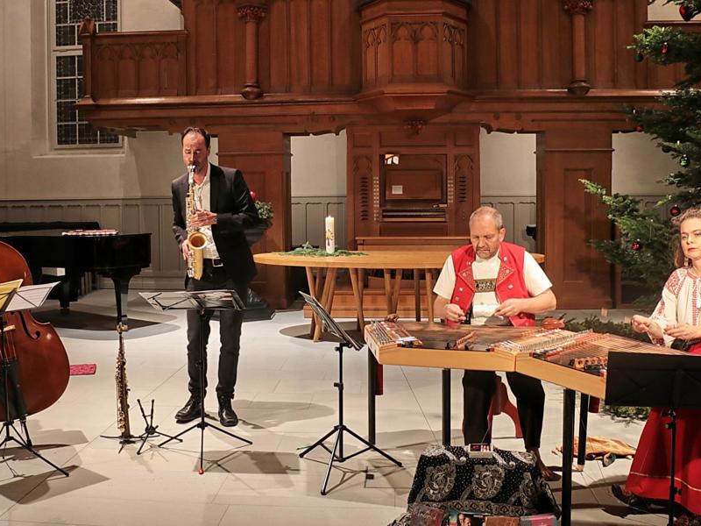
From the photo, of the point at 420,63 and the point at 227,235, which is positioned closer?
the point at 227,235

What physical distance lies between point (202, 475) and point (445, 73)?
6.53 m

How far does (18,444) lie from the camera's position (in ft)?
15.0

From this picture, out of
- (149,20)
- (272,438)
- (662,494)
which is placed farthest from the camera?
(149,20)

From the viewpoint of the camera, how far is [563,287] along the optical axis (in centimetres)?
1010

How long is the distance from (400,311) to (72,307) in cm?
459

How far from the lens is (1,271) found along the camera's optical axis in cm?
426

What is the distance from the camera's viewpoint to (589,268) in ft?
33.0

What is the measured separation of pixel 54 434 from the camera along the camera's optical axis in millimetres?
4766

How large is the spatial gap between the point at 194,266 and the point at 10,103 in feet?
35.2

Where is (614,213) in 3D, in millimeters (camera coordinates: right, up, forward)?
(2138, 400, 6331)

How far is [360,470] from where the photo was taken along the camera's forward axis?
408 centimetres

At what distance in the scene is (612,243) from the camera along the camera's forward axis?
22.1 feet

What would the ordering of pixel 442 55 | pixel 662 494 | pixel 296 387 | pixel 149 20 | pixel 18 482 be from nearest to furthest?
pixel 662 494 → pixel 18 482 → pixel 296 387 → pixel 442 55 → pixel 149 20

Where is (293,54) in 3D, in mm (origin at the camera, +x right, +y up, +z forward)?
(-728, 2684, 10103)

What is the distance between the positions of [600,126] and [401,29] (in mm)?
2847

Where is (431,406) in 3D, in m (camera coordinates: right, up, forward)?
(0.57, -1.00, 5.46)

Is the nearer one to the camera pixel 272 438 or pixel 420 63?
pixel 272 438

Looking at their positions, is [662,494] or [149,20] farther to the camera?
[149,20]

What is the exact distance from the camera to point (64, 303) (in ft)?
32.7

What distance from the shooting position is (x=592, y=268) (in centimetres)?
1006

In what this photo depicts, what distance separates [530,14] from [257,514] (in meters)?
8.09

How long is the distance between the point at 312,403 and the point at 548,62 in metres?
6.23
